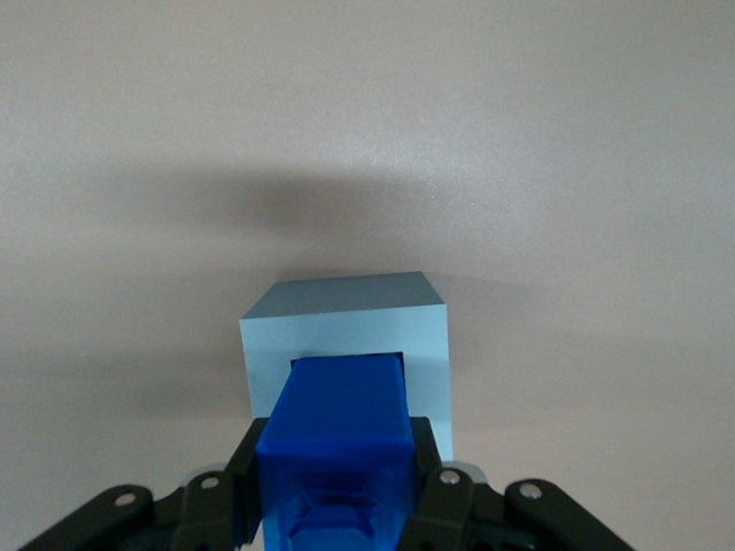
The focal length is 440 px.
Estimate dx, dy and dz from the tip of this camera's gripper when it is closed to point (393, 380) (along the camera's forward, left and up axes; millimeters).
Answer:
(13, -18, 14)

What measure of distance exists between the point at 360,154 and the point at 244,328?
0.122 metres

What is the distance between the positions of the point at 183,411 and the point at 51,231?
0.134m

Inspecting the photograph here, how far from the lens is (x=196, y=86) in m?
0.247

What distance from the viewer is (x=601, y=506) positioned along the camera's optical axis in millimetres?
298

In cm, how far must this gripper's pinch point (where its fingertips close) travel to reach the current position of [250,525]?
4.5

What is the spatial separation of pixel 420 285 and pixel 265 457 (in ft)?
0.431

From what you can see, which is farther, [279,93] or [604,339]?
[604,339]

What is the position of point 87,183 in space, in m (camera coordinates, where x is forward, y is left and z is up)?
(0.254, 0.165, 0.054)

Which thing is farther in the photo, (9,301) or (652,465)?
(652,465)

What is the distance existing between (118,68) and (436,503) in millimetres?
271

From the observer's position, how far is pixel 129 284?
26.5cm

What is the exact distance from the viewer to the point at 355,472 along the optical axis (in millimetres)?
124

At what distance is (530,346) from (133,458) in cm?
26.5

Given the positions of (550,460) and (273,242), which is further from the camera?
(550,460)

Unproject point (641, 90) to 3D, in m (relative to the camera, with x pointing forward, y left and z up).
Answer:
(0.253, -0.155, 0.108)

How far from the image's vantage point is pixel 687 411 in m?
0.287

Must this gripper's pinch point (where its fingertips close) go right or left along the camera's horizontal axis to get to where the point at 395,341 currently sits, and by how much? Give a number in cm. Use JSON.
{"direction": "right", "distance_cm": 2.0}

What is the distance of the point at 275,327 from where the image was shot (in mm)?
191

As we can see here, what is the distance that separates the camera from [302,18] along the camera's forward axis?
0.242 meters

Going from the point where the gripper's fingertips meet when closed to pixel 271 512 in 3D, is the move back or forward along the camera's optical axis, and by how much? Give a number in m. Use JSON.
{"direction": "back", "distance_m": 0.032}

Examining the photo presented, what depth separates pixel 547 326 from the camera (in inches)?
10.83

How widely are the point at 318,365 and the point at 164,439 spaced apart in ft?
0.535

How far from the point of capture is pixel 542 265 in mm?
269

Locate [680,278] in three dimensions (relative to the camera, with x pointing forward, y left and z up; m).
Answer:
(0.272, -0.191, -0.001)
